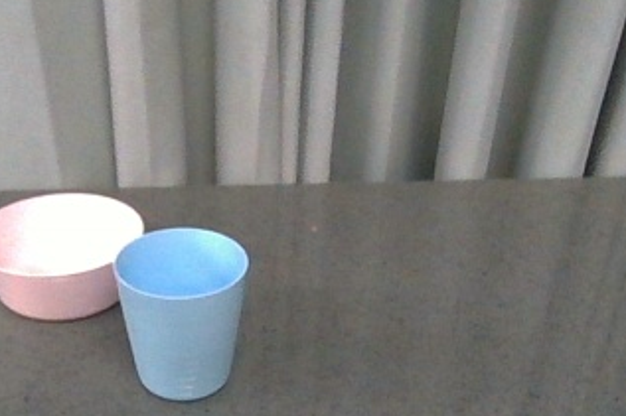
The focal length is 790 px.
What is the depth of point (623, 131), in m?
0.713
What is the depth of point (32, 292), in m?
0.525
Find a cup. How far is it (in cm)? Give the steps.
Location: (180, 277)
Endpoints: (181, 229), (181, 399)
Apparent size = 399 - 229 = 170 px
True size ~ 10.3 cm
Depth = focal length * true size / apparent size = 790 * 10.3 / 170 = 47.9 cm
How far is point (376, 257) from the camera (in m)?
0.617
